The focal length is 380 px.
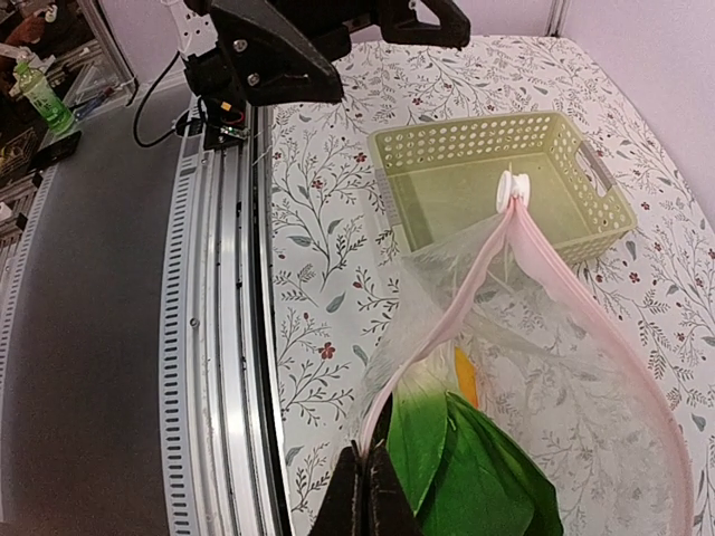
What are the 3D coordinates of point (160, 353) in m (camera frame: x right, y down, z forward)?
(-0.246, 0.109, 0.420)

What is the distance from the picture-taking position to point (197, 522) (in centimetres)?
32.4

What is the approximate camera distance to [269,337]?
1.392ft

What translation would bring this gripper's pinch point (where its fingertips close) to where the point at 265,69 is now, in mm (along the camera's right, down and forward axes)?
(-47, -148, 72)

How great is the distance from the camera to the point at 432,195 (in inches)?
19.57

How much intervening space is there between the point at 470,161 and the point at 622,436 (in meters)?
0.42

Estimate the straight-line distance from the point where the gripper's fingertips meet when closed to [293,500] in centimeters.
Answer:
31.5

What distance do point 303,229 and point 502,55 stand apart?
563 millimetres

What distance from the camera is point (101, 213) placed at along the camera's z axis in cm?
54.0

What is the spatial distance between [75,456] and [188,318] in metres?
0.25

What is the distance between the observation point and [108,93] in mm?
725

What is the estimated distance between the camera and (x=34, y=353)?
0.42 meters

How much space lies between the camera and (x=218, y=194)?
0.53m

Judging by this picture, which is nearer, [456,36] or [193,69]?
[456,36]

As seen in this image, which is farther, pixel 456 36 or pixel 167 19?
pixel 167 19

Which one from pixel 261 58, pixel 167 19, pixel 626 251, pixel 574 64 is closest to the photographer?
pixel 261 58

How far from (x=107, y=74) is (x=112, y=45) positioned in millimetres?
247

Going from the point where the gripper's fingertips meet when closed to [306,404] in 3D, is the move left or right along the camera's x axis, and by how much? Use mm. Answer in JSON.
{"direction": "left", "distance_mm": 57}

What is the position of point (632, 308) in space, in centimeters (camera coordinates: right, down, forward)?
(35.2, 5.5, 40.1)

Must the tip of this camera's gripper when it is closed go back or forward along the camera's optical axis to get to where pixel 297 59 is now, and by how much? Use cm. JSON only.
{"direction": "forward", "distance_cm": 3.9}

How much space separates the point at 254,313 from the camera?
0.44 metres

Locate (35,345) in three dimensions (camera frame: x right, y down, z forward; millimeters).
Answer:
(-501, 123, 431)

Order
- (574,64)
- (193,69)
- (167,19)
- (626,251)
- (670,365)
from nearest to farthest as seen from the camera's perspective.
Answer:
(670,365) → (626,251) → (193,69) → (167,19) → (574,64)

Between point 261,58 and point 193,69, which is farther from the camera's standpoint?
point 193,69

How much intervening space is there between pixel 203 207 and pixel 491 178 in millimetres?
415

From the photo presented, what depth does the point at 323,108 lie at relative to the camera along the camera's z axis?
0.60 meters

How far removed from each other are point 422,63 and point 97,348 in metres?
0.73
